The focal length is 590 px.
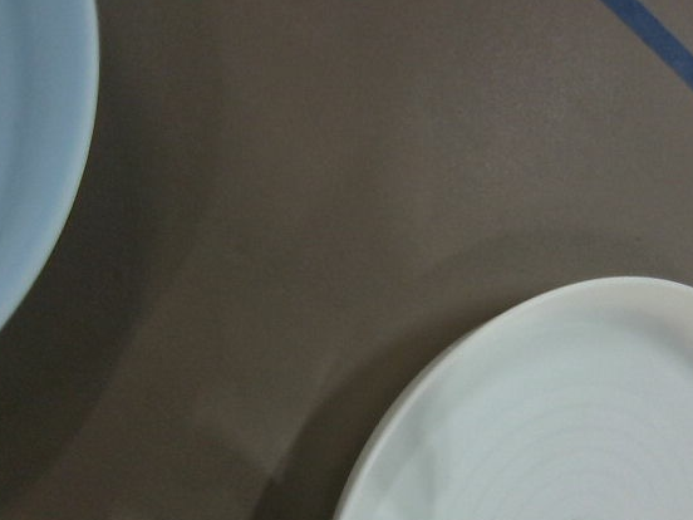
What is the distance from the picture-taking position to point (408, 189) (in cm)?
17.5

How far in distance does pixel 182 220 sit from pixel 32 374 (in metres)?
0.052

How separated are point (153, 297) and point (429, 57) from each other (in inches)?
4.14

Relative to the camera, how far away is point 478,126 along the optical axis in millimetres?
182

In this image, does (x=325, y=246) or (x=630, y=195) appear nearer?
(x=325, y=246)

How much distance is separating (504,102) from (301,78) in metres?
0.065

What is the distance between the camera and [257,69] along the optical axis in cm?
15.9

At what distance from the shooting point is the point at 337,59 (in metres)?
0.167

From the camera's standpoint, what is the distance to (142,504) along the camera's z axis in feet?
0.495

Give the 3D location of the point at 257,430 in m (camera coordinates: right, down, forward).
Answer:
(-0.024, 0.046, 0.161)

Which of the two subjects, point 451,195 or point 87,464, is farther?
point 451,195

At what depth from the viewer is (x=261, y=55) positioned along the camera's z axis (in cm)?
16.0

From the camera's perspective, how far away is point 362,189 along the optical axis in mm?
170

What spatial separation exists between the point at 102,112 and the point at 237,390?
79 mm

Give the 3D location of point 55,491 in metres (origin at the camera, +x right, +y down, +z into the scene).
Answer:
(-0.071, 0.057, 0.144)

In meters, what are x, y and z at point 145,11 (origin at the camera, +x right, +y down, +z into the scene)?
(-0.051, -0.063, 0.150)

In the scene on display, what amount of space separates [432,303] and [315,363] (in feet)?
0.130

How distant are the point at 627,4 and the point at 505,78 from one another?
55 mm

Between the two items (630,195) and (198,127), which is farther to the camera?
(630,195)

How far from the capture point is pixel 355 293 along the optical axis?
0.170 m

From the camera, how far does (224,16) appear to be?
15.6cm
